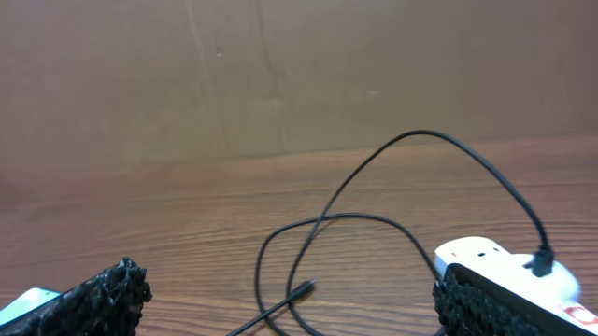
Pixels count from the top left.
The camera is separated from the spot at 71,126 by 731 millimeters.
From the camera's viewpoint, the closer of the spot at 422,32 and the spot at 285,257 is the spot at 285,257.
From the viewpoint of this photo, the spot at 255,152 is 672 millimeters away.
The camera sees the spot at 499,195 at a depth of 413 millimeters.
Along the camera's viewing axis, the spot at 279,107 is 619 millimeters out.
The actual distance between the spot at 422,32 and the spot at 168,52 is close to 484 millimeters.
